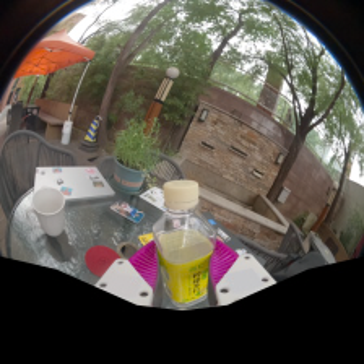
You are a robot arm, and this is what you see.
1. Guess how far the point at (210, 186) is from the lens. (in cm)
345.0 centimetres
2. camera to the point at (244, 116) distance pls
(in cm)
291.7 centimetres
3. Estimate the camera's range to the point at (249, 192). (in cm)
340.2 centimetres
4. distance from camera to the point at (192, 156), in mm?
3294 millimetres
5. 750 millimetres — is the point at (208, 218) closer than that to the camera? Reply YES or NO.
YES
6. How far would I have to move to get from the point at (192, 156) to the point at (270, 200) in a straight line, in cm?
244.5 centimetres
